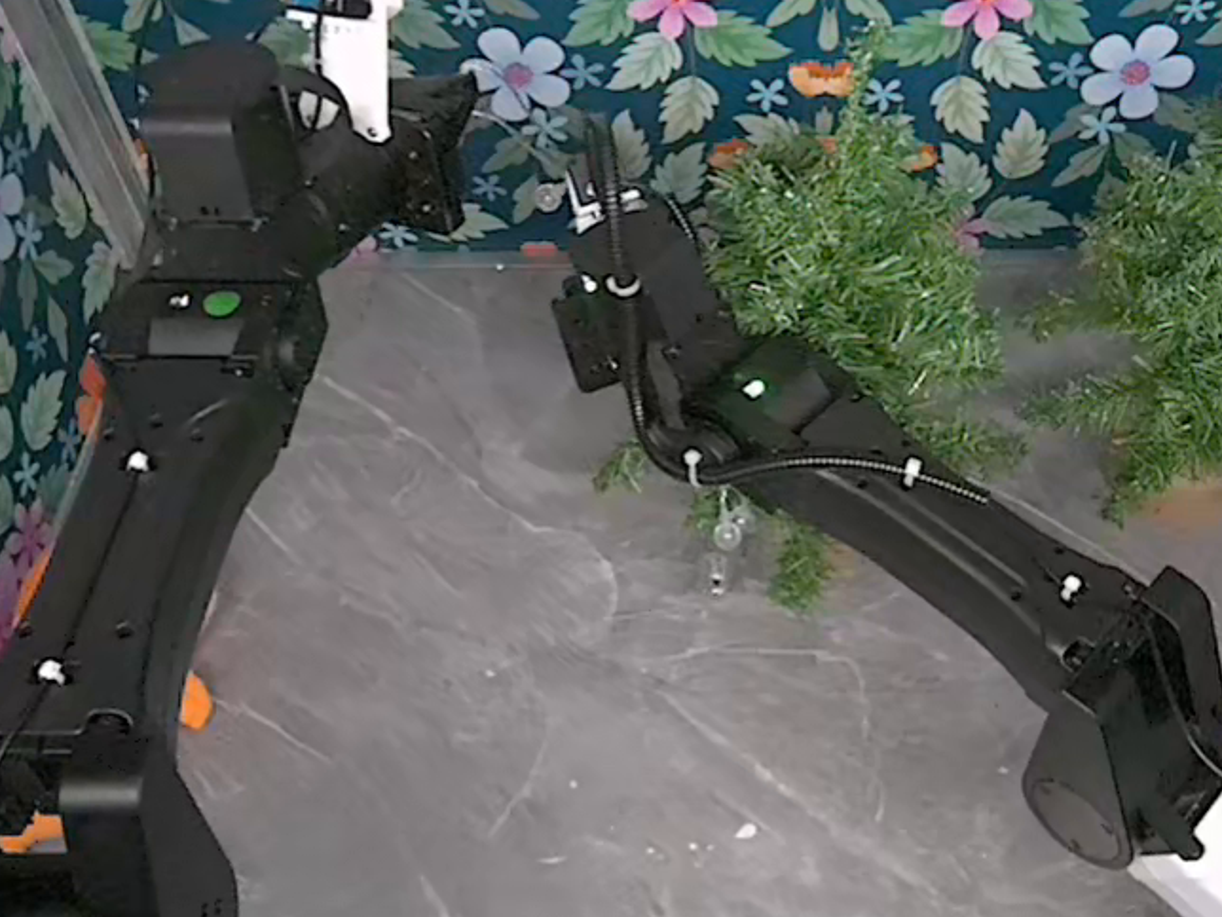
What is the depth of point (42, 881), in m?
0.487
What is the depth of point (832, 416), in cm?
71.3
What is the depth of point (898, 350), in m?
0.861
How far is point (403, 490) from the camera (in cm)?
107.7
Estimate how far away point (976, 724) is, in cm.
95.4
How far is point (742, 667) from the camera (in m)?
0.987
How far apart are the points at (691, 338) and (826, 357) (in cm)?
9.9
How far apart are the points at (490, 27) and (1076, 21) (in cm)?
45.9
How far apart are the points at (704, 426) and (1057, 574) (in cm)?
19.2
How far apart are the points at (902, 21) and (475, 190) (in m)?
0.394
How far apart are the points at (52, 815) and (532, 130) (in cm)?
81.2
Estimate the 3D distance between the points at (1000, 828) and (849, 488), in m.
0.347
